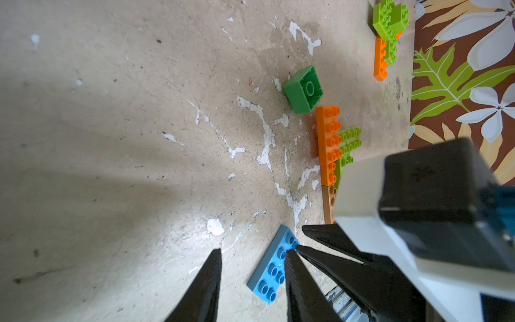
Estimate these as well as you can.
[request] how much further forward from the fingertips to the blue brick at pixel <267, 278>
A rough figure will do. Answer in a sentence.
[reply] The approach-axis offset between the TCP and the blue brick at pixel <267, 278> is 41 mm.
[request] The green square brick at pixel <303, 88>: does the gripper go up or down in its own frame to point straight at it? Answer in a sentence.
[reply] To aim directly at the green square brick at pixel <303, 88>, the end effector must shift, in its own frame, up.
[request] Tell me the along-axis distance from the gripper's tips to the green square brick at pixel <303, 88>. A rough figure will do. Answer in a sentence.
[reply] Ignoring sideways offset, the green square brick at pixel <303, 88> is ahead of the fingertips along the gripper's axis by 125 mm.
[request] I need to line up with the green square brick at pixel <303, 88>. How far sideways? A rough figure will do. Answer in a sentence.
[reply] For the fingers to line up with the green square brick at pixel <303, 88>, the hand should shift 47 mm right.
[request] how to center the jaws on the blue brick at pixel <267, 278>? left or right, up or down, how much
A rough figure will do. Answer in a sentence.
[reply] You point straight at the blue brick at pixel <267, 278> after moving 12 mm right and 84 mm down.
